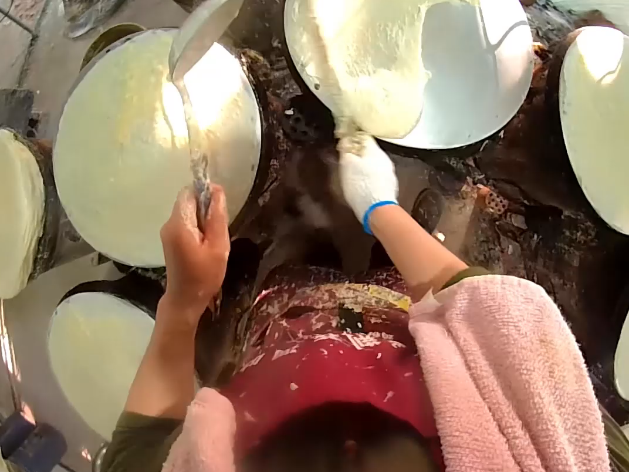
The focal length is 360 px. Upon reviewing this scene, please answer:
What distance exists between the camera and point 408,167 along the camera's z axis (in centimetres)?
124.1

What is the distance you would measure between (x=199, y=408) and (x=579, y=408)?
0.25 meters

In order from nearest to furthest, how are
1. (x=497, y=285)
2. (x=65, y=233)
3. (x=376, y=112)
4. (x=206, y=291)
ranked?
(x=497, y=285)
(x=206, y=291)
(x=376, y=112)
(x=65, y=233)

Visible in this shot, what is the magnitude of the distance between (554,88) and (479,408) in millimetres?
550

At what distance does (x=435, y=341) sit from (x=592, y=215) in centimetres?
48.0

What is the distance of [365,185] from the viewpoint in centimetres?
43.2

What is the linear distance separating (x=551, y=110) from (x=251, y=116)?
0.49m

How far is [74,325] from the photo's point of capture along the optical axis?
582 mm

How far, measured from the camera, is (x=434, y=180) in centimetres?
127.4

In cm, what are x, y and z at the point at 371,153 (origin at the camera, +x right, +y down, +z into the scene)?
(7.3, -10.8, 45.7)

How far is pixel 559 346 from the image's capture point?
0.20 metres

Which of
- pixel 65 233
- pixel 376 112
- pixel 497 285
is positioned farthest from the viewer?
pixel 65 233

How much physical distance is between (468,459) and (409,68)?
47.2 cm

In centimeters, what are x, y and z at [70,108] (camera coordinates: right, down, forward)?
(-41.8, -23.7, 49.6)

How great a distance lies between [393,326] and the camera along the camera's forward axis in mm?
428

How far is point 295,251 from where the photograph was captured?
132.0 centimetres

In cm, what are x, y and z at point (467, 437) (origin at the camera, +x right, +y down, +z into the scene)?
(8.8, 11.1, 16.7)

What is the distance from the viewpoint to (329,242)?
1.28 meters

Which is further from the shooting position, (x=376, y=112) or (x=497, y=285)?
(x=376, y=112)

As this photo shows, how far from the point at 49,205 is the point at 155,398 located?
1.806 feet

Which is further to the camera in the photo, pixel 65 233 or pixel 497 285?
pixel 65 233

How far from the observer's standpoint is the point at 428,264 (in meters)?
0.39

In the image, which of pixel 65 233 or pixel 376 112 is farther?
pixel 65 233
